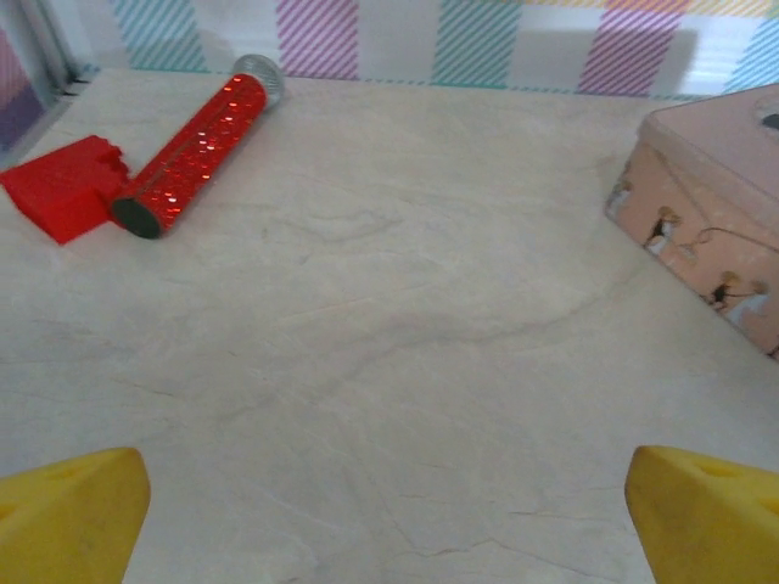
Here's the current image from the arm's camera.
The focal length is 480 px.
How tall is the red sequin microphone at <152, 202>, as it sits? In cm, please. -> 4.6 cm
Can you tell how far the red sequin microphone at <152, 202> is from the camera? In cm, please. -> 32.9 cm
